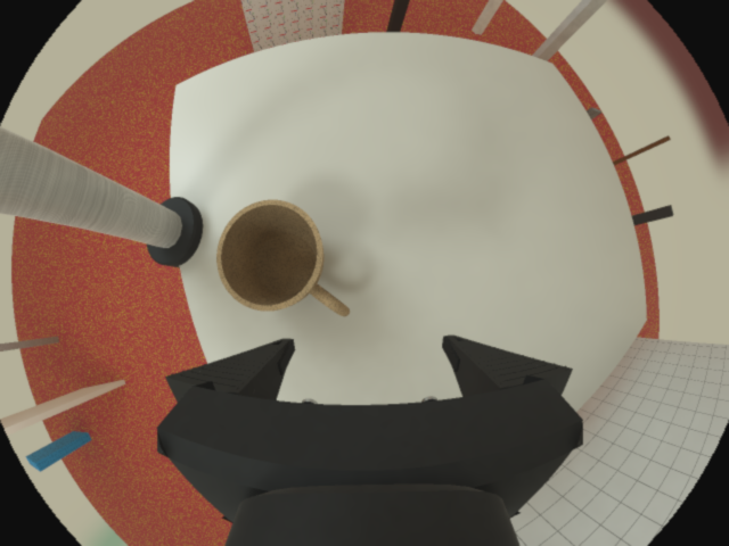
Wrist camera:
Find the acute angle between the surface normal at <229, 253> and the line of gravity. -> 89°
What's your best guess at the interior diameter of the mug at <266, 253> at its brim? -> 85 mm
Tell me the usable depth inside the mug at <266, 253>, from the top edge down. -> 79 mm
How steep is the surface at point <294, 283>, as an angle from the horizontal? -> 1°
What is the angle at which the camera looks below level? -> 82°
